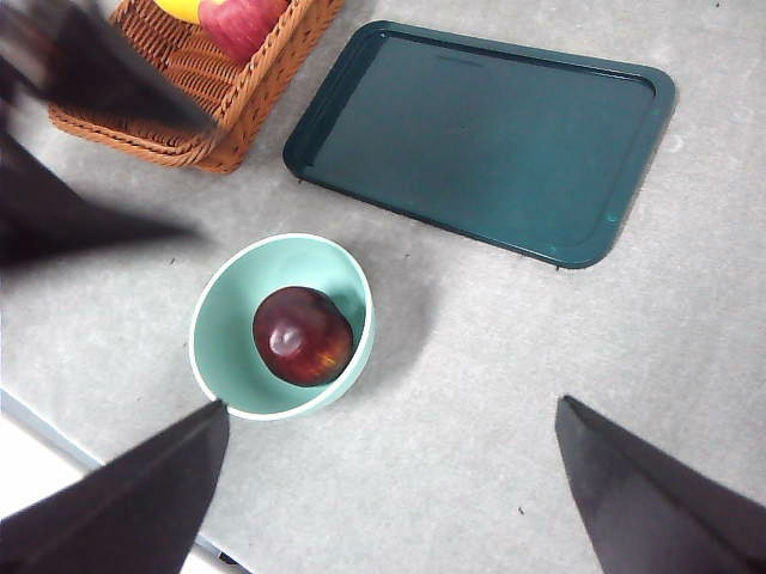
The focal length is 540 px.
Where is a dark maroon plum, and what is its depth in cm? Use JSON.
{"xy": [302, 334], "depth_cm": 31.9}
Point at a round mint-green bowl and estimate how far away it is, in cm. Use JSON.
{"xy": [230, 370], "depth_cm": 36.3}
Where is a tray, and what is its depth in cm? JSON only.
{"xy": [511, 146], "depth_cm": 39.5}
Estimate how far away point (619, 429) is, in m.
0.10
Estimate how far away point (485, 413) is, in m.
0.33
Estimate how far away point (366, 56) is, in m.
0.47
